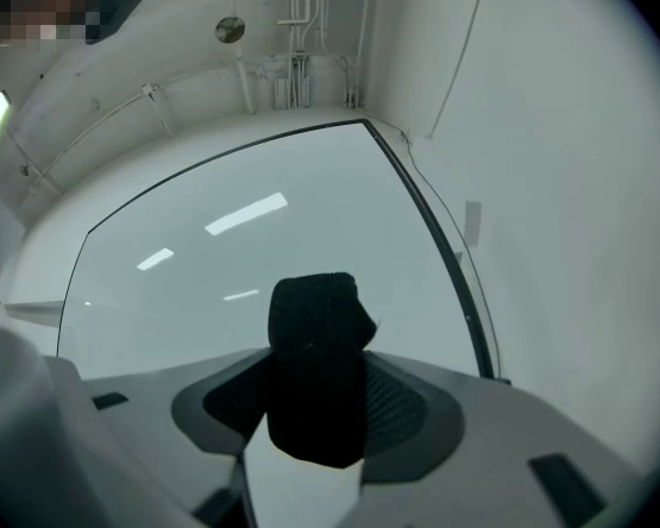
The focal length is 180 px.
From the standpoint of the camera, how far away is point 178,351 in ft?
0.611

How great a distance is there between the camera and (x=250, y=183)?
1.015 feet

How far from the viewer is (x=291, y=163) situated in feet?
1.061

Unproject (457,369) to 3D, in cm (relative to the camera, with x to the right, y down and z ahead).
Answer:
(14.3, 11.7, 16.3)

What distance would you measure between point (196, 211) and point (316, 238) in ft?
0.851

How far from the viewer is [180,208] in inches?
12.00

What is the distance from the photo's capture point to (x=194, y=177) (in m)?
0.349

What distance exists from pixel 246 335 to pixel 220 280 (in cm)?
9.1

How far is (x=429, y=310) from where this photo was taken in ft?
0.634

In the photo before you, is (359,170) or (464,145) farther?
(464,145)

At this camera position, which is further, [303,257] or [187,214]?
[187,214]

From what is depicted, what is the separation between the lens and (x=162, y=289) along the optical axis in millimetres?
227

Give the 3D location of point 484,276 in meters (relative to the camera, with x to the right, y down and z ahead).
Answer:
(0.694, 0.059, 0.676)

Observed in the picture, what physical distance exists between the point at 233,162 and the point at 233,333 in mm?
376

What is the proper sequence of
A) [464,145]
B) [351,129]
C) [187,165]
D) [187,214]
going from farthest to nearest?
1. [187,165]
2. [464,145]
3. [351,129]
4. [187,214]

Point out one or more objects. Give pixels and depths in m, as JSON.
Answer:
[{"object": "black eraser", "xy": [318, 365], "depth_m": 0.098}]

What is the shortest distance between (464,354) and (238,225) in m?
0.359

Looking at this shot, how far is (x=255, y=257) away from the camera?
239 millimetres
